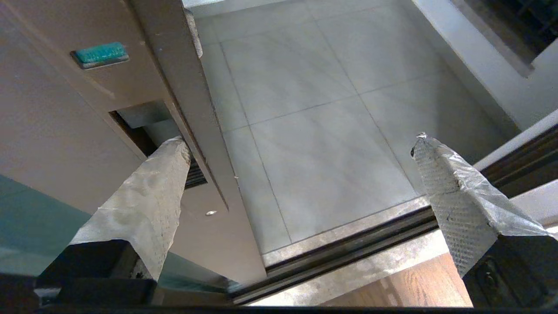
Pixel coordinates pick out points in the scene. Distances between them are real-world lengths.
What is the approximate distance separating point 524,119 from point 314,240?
1.122 m

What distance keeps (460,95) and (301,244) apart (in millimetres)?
1145

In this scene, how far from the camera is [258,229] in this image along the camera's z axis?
1.159 meters

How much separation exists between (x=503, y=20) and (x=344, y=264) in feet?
4.348

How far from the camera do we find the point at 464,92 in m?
1.483

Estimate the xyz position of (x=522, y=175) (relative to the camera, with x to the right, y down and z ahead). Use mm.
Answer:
(673, 42, 771)

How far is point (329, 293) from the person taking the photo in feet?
3.393

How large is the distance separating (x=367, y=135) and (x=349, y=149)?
0.394 ft

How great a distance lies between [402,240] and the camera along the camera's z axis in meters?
1.147

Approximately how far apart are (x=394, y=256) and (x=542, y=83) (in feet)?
3.167

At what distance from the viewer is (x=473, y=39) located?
1.382m

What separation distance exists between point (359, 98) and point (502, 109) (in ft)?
2.302

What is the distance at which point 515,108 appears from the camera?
4.304 feet

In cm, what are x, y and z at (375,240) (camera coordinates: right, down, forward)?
(40.5, 33.9, 118.3)

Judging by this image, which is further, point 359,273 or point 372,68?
point 372,68

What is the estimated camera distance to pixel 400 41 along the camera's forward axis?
1574mm

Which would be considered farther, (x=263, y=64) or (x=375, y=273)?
(x=263, y=64)

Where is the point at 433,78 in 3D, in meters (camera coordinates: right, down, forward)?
(0.822, -0.434, 1.492)

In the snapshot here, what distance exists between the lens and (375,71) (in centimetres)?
148.4

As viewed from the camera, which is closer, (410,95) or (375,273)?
(375,273)

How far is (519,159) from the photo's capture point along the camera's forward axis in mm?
755
